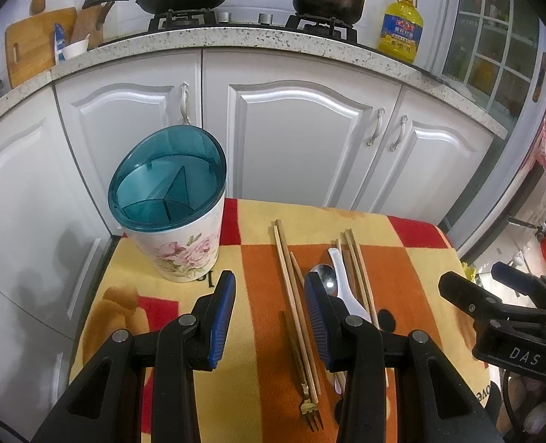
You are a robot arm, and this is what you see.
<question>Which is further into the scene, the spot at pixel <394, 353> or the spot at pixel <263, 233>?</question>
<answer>the spot at pixel <263, 233></answer>
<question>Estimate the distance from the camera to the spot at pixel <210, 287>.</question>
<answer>about 25.6 cm</answer>
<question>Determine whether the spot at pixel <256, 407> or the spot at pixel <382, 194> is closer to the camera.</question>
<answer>the spot at pixel <256, 407></answer>
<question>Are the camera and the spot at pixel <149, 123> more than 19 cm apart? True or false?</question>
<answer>true</answer>
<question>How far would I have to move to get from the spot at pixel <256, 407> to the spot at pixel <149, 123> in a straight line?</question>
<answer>about 58.6 cm</answer>
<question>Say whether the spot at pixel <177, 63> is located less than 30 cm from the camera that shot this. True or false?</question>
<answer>false</answer>
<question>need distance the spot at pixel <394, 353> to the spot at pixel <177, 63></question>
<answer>about 53.5 cm</answer>
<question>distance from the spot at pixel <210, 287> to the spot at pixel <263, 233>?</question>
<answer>about 10.8 cm</answer>
